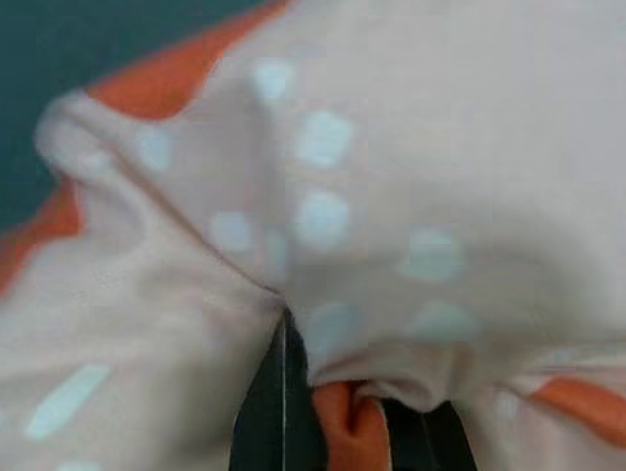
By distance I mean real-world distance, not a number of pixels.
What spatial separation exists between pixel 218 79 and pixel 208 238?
28mm

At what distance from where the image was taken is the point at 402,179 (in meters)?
0.070

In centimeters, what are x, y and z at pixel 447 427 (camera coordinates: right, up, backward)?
(1.9, -2.7, -7.4)

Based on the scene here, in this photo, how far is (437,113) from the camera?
0.227 ft

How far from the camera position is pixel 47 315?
0.095 meters

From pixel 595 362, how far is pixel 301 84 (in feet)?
0.222

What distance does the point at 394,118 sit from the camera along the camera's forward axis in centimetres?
7.1

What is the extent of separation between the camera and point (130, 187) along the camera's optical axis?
0.099 meters

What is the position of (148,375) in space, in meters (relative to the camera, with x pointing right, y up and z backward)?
(-0.032, -0.027, -0.099)

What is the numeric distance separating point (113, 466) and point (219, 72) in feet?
0.242

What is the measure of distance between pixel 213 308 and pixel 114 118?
0.043 m

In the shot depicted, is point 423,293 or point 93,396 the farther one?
point 93,396

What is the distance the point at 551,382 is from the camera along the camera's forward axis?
0.299 feet

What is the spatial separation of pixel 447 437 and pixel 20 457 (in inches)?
2.93

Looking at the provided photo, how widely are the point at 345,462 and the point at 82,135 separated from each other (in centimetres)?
8.7

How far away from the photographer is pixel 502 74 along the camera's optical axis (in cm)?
6.9

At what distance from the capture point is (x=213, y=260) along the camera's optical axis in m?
0.097

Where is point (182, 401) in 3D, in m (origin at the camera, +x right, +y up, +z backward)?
(-0.024, -0.031, -0.096)

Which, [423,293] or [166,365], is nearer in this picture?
[423,293]

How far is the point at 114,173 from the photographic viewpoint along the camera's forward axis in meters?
0.101

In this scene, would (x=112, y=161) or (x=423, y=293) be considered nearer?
(x=423, y=293)
